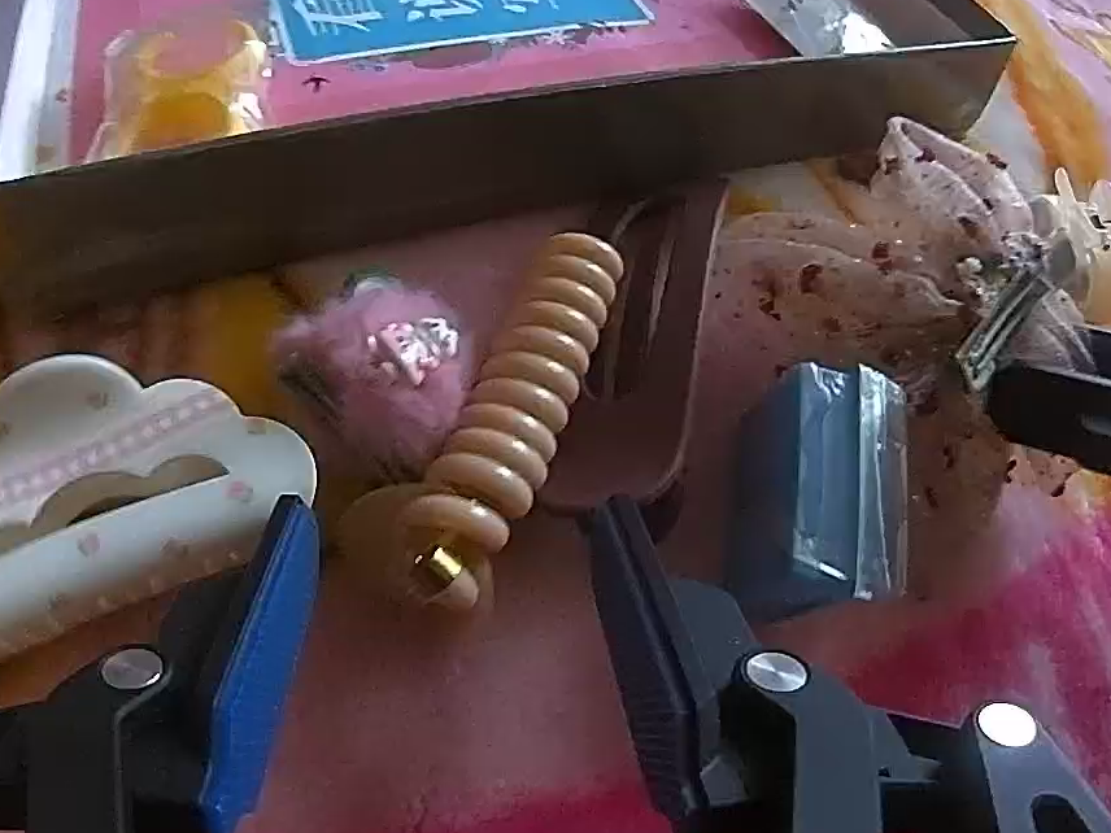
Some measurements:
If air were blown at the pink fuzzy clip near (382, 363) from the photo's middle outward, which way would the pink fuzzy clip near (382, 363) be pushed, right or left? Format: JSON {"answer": "left"}
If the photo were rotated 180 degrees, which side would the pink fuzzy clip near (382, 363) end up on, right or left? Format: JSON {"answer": "right"}
